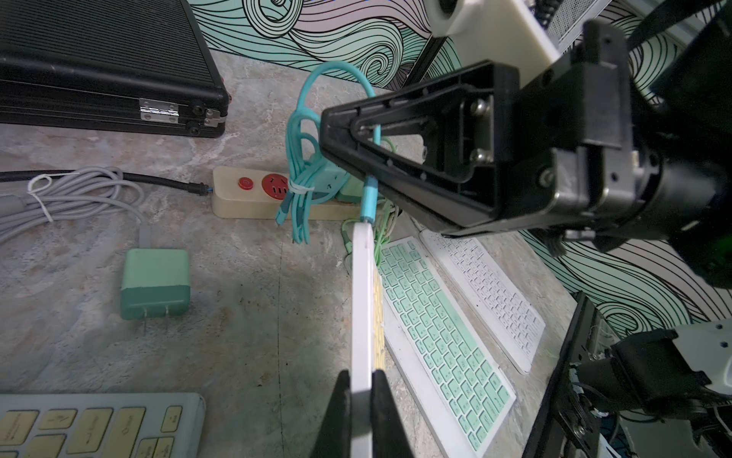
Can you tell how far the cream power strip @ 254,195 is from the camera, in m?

0.278

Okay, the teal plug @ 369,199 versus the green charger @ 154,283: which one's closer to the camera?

teal plug

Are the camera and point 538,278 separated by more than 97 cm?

No

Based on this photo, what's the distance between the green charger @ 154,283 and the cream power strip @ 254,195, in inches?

4.7

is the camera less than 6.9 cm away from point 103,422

No

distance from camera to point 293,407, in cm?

21.3

